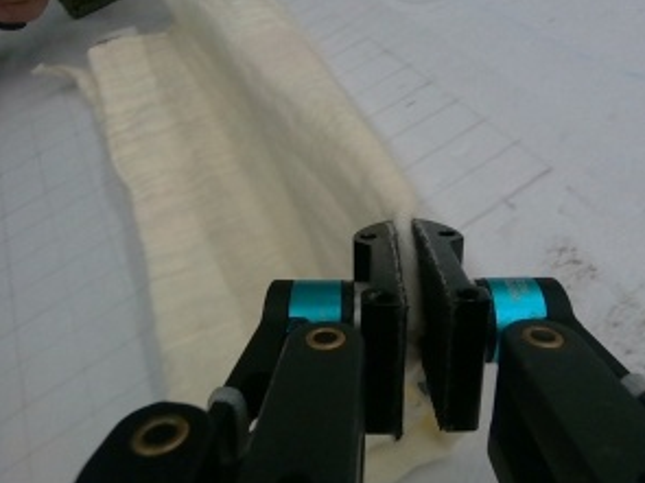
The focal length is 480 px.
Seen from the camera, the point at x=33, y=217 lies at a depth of 24.8 centimetres.
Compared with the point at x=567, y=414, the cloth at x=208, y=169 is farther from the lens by 17.8 centimetres.
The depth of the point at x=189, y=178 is 23.2 centimetres.
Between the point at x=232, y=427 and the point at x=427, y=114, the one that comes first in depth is the point at x=232, y=427.
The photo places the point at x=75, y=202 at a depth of 24.6 centimetres.
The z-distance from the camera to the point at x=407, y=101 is 22.2 centimetres.
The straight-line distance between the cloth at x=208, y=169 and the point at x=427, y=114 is 10.6 centimetres.
